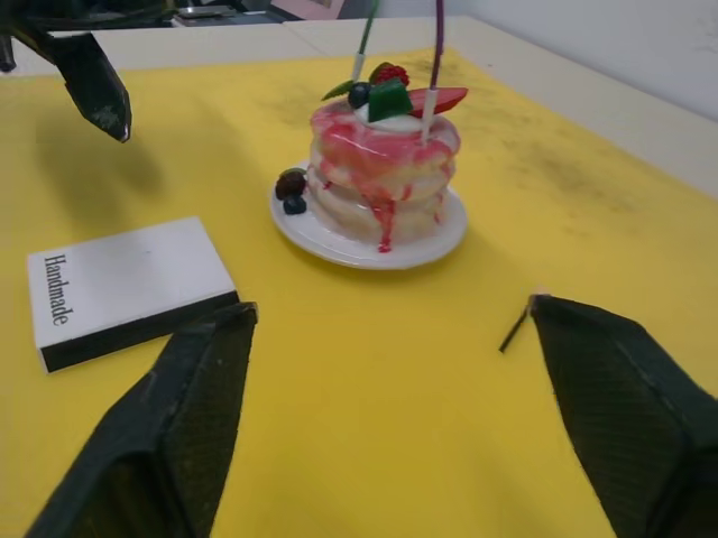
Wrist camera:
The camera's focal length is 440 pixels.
<question>Judge whether the spot at column 5, row 242 lies more than 17 centimetres away from the camera.
Options: Yes | No</question>
<answer>Yes</answer>
<question>Distance of the spot at column 601, row 165 from the lens?
Options: 38.3 centimetres | 121.8 centimetres | 68.3 centimetres</question>
<answer>38.3 centimetres</answer>
<question>Estimate depth: the spot at column 514, row 90.
Options: 50.2 centimetres | 128.8 centimetres | 31.3 centimetres | 80.4 centimetres</question>
<answer>50.2 centimetres</answer>
<question>Which has the larger depth value, the spot at column 705, row 393 or the spot at column 68, row 176?
Options: the spot at column 68, row 176 | the spot at column 705, row 393</question>
<answer>the spot at column 68, row 176</answer>
<question>Straight-line distance, the spot at column 52, row 167 to the spot at column 68, row 176 in centimeters?</question>
<answer>1.7 centimetres</answer>
